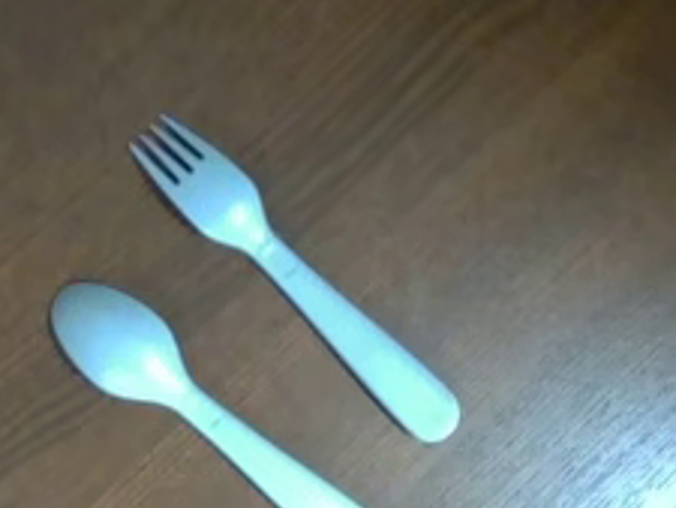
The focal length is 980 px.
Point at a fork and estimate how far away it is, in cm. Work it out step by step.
Location: (196, 178)
Opposite edges: (149, 131), (448, 431)
Apparent size = √((448 - 149)² + (431 - 131)²) = 424 px
Actual size ≈ 15.9 cm
Distance = focal length · actual size / apparent size = 980 · 15.9 / 424 = 36.8 cm
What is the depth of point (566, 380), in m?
0.38
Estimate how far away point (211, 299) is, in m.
0.36
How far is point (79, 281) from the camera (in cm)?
35.8
